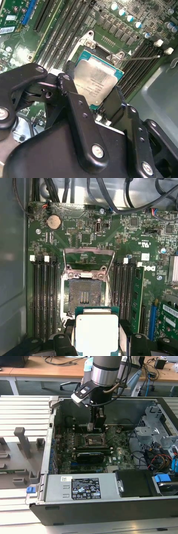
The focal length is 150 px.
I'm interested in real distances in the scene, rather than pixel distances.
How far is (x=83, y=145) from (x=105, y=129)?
29 mm

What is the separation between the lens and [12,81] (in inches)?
3.08

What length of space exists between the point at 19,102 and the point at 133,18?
0.620 ft

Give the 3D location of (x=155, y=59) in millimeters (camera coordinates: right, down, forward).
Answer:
(103, -46, 230)

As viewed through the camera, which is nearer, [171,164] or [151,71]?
[171,164]

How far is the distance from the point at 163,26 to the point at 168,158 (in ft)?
0.617

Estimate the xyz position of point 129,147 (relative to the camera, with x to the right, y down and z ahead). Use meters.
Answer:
(0.022, 0.032, 0.081)

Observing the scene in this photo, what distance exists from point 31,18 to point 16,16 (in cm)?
3.7

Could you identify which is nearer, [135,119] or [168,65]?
[135,119]

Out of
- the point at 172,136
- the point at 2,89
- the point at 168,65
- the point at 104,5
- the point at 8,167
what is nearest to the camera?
the point at 8,167

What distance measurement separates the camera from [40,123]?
275 millimetres

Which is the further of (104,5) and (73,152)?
(104,5)

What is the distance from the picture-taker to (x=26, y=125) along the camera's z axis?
29.4 cm

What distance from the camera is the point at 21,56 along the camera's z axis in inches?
8.74

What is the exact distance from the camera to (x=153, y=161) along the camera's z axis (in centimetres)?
7.5

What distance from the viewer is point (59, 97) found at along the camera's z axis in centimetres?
9.8

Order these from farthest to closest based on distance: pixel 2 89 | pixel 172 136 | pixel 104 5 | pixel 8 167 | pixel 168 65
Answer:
1. pixel 168 65
2. pixel 104 5
3. pixel 172 136
4. pixel 2 89
5. pixel 8 167

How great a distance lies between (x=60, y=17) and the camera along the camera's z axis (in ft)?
0.651

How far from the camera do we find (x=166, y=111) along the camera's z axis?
0.613 feet

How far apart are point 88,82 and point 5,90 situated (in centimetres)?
8.3

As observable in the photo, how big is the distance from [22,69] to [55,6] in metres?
0.142

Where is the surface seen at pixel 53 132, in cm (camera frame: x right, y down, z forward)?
(-1.7, 2.0, 6.7)

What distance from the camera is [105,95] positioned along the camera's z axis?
15.0 cm
